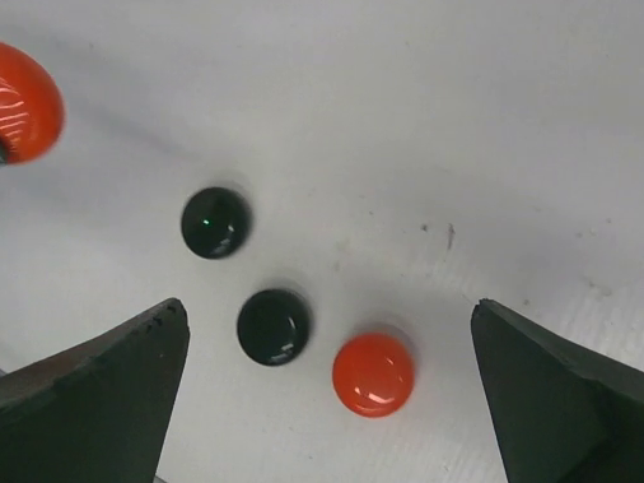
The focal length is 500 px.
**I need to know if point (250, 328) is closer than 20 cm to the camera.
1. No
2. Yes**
1.

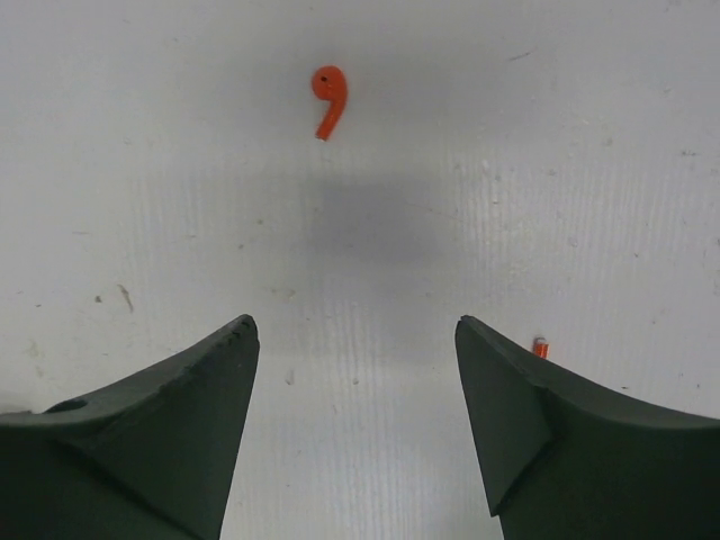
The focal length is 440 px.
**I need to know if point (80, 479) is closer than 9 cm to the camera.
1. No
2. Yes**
2.

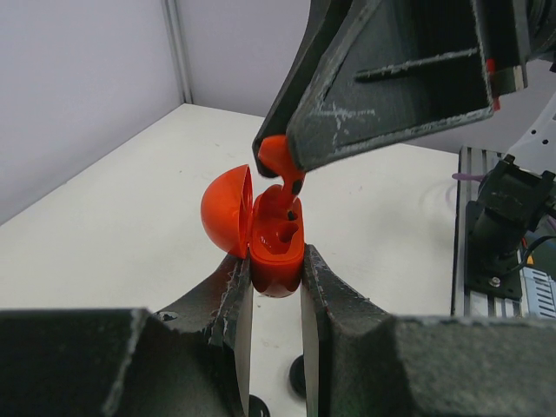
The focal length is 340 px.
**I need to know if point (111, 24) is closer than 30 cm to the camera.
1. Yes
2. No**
2.

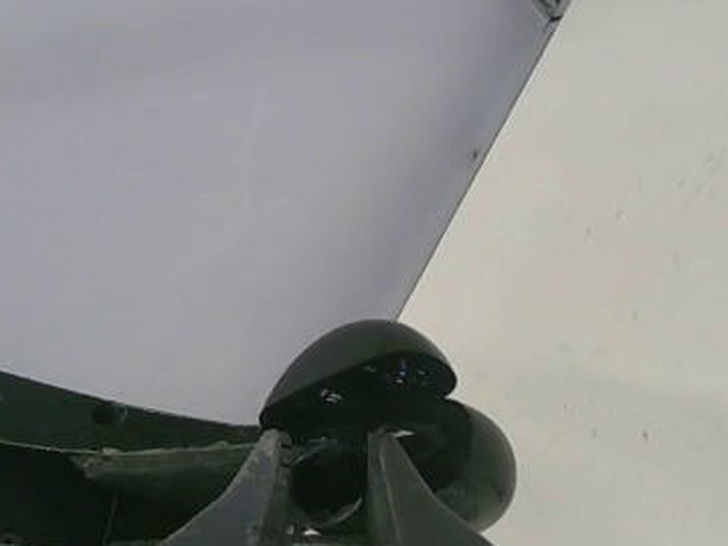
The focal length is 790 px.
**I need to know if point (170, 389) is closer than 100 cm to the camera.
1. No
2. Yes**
2.

